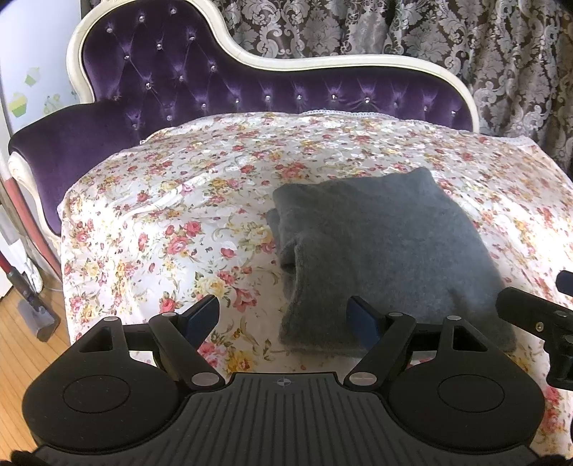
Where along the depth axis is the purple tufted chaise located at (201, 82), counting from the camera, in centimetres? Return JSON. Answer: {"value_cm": 63.9}
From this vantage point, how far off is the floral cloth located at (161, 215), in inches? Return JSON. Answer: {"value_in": 13.0}
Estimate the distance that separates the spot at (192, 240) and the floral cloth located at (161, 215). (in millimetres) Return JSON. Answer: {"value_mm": 79}
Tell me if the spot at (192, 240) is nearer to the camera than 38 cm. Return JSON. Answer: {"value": true}
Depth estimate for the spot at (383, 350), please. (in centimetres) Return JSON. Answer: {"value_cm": 7.3}
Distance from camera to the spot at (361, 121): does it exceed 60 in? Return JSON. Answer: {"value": false}
